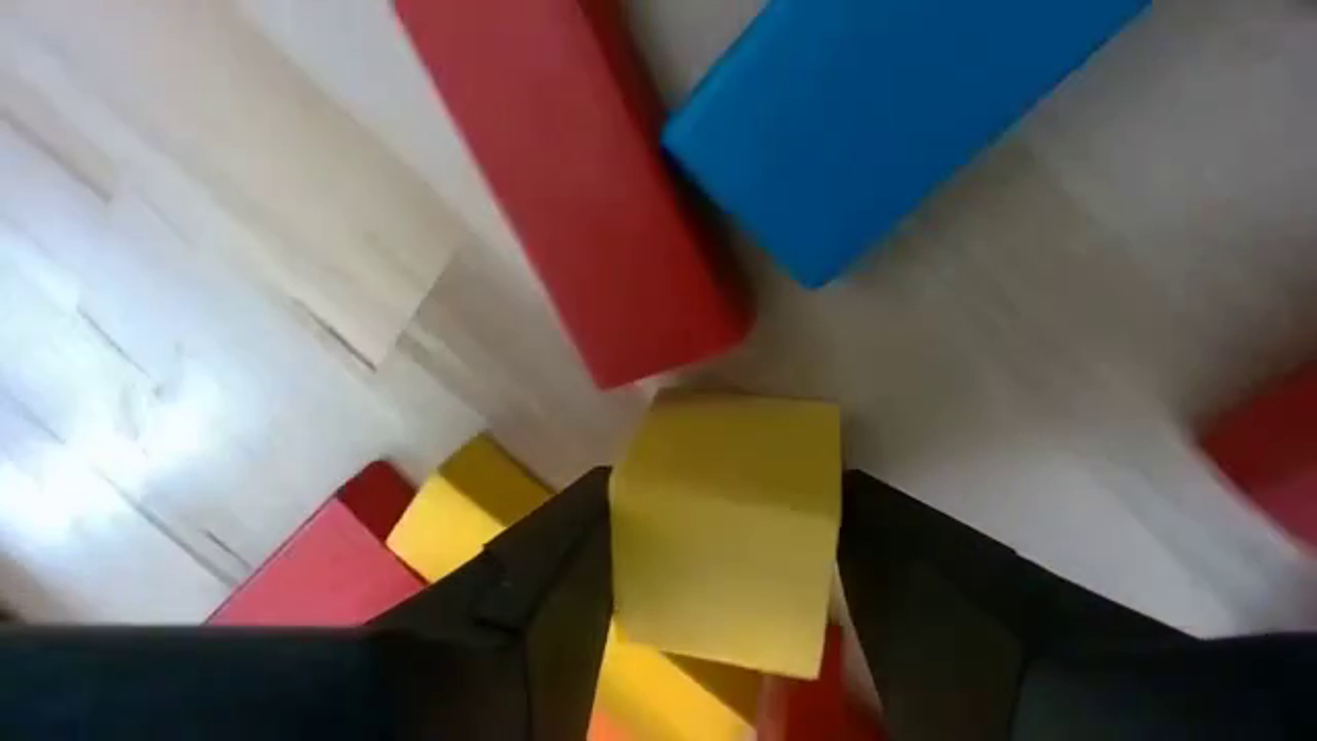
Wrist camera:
The range from the camera to the yellow block at (725, 490) is 86 millimetres.
The real-world width of the yellow block at (725, 490) is close to 29 millimetres.
